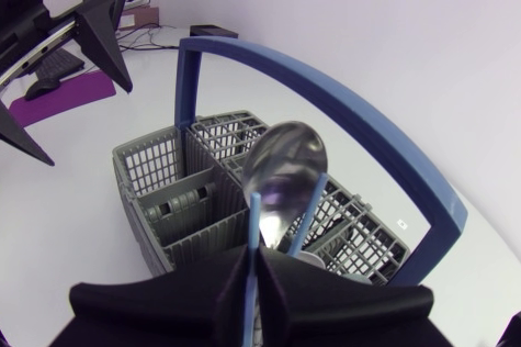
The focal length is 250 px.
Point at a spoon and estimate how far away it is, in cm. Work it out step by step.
Position in the image: (285, 163)
Endpoints: (244, 163), (310, 198)
Size in the image = sqrt((310 - 244)**2 + (198 - 163)**2) = 75 px
Real size ~ 3.4 cm
Distance = focal length * real size / size in the image = 250 * 3.4 / 75 = 11.3 cm
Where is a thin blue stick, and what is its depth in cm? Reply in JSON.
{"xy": [298, 241], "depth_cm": 11.6}
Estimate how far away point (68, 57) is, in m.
0.656
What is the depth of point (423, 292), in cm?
3.9
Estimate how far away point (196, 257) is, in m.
0.173
